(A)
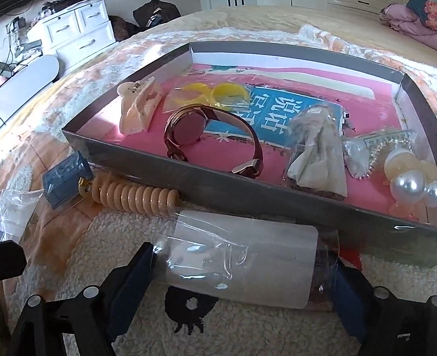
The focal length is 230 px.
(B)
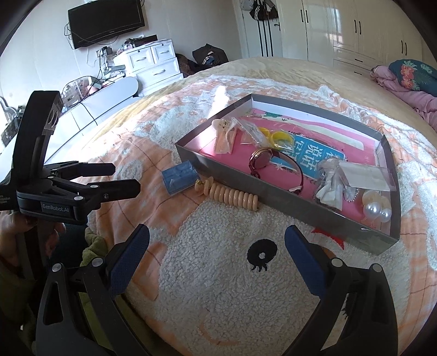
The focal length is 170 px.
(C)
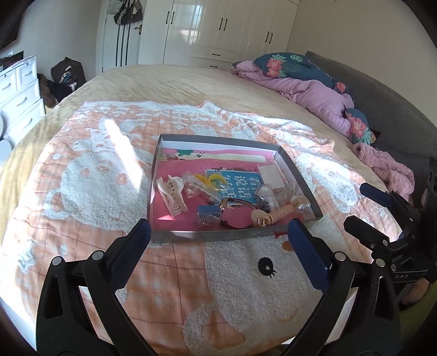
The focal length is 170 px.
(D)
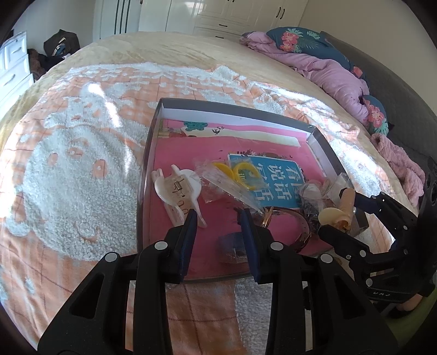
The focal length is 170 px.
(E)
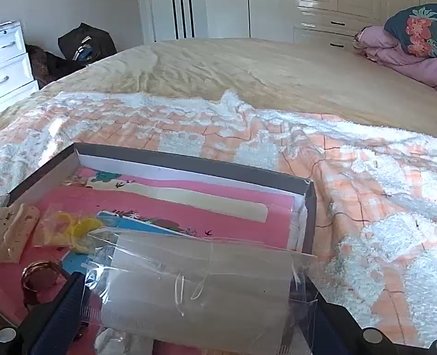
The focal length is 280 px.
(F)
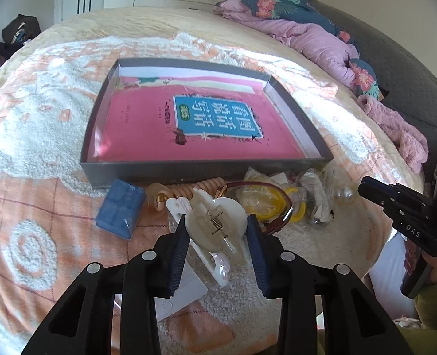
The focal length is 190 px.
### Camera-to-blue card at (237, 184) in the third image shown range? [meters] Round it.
0.33 meters

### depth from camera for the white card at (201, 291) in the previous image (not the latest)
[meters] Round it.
0.09 meters

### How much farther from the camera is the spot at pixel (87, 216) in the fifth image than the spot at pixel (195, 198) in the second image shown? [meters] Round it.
0.07 meters

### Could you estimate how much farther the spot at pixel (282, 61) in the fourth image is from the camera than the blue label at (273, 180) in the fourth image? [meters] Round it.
0.84 meters

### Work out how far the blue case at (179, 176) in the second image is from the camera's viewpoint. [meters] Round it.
0.20 meters

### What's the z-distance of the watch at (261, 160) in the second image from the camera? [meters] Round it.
0.21 meters

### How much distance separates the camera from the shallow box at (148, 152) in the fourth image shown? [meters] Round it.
0.16 meters

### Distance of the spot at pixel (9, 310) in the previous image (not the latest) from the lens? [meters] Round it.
0.17 meters

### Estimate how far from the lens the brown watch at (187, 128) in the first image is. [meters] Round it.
0.16 meters

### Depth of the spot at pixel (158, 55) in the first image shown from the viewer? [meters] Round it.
0.38 meters

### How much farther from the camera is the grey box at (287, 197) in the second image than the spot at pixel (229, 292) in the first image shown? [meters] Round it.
0.06 meters

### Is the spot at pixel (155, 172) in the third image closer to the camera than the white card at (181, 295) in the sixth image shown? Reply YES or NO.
NO

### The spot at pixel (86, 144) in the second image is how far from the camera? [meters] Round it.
0.40 meters

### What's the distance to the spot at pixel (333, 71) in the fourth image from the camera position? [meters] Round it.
0.75 meters

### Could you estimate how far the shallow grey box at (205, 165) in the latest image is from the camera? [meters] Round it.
0.17 meters

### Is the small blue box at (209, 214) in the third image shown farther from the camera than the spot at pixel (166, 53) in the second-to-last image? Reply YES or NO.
NO

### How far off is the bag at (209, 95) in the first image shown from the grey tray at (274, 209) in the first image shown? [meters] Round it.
0.14 meters

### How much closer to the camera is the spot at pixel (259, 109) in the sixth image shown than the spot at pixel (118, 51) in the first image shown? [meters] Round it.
0.22 meters

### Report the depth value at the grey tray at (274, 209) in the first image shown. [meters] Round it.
0.10 meters

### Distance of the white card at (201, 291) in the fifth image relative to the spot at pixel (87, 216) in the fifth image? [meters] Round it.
0.22 meters

